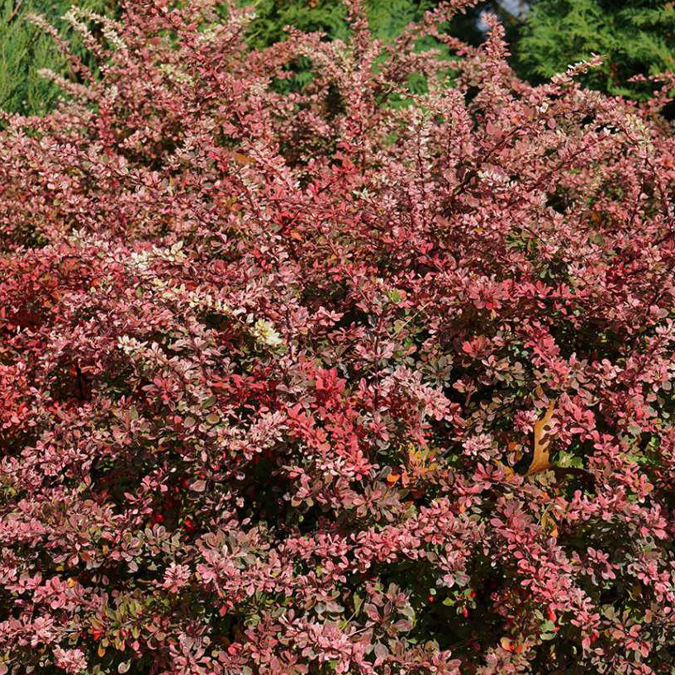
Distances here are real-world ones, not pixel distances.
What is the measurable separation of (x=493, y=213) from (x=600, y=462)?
0.69 metres

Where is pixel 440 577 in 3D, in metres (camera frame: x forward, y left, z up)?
(1.94, -0.23, -0.53)

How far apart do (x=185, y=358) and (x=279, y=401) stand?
0.25 metres

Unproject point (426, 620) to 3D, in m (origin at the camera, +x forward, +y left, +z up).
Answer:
(2.07, -0.21, -0.66)

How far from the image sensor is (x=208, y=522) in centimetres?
210

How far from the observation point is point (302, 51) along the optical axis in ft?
12.5

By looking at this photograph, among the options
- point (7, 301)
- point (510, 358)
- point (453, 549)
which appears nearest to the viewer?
point (453, 549)

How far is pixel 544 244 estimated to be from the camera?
2.28 m

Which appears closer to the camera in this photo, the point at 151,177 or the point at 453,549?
the point at 453,549

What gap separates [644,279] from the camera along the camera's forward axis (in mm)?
2196

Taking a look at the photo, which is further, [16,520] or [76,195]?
[76,195]

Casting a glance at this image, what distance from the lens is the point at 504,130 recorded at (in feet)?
8.21

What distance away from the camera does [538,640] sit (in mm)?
1938

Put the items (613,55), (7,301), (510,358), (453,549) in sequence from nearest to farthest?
(453,549) < (510,358) < (7,301) < (613,55)

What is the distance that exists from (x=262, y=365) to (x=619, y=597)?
1025mm

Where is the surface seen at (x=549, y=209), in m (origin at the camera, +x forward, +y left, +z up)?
(2.52, -0.62, 0.37)

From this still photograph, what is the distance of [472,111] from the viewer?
339cm

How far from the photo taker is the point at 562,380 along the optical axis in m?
2.00

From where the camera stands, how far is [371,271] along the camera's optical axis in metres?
2.29

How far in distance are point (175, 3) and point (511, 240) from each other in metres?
3.93

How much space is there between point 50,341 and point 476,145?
1.34 m

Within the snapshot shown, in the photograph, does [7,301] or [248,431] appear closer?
[248,431]

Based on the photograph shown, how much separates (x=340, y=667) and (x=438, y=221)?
46.0 inches
